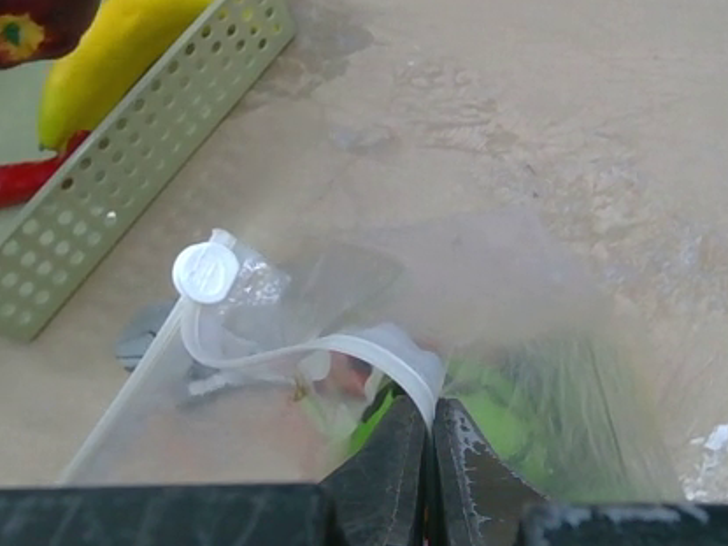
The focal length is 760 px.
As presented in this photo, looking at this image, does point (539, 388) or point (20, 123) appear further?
point (20, 123)

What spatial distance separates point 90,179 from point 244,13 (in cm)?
13.5

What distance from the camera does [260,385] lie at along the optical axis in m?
0.44

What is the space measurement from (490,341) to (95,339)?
0.782ft

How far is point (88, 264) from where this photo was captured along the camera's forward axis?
0.48 meters

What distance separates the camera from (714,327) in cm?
39.1

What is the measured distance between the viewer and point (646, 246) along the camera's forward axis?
1.363 feet

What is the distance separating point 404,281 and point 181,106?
17.3 centimetres

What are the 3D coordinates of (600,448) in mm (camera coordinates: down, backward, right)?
(88, -379, 120)

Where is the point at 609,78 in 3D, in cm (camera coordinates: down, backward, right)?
(-12.2, -45.9, 15.4)

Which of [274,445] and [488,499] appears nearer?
[488,499]

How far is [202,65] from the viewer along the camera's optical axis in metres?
0.46

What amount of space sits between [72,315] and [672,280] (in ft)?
1.17

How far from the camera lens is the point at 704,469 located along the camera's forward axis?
14.52 inches

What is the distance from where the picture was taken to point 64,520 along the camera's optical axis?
0.04 meters

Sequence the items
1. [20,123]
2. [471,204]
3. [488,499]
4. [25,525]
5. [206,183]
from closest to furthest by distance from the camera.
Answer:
1. [25,525]
2. [488,499]
3. [471,204]
4. [206,183]
5. [20,123]

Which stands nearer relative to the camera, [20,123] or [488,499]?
[488,499]

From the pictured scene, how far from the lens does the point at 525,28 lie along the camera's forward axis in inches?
19.18

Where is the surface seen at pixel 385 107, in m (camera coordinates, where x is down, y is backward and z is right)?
(-0.107, -0.490, 0.014)

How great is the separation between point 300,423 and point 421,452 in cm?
32.2

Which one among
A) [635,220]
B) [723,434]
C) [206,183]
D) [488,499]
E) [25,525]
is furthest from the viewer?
[206,183]

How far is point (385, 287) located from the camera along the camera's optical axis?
443 mm

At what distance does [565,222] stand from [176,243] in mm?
241
